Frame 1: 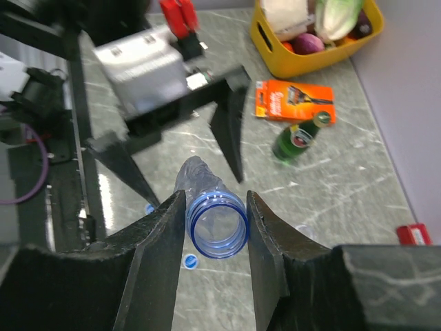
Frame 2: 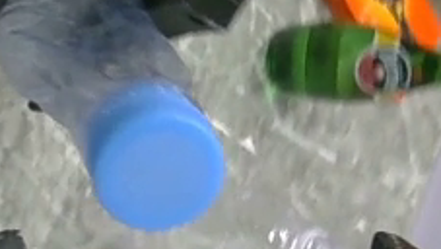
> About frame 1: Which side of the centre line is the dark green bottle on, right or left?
right
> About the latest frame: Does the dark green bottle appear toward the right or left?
right
